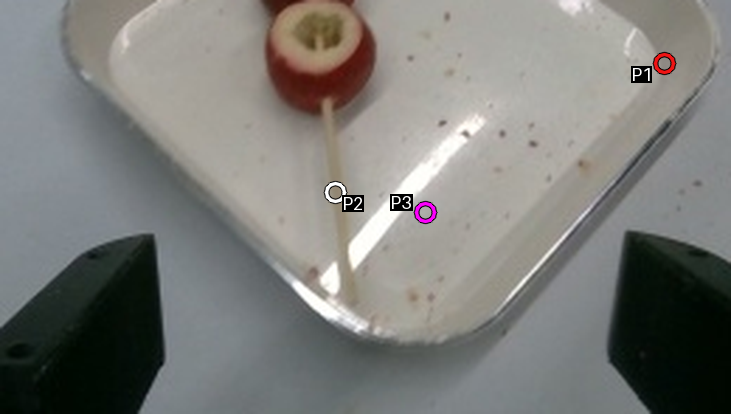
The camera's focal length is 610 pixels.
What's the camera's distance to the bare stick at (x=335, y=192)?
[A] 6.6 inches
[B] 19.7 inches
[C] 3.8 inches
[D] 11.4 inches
A

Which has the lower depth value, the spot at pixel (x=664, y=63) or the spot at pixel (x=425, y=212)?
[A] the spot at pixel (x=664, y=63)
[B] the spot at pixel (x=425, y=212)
B

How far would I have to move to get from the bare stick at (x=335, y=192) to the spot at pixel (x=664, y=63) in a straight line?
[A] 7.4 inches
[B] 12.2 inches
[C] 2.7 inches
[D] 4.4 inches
D

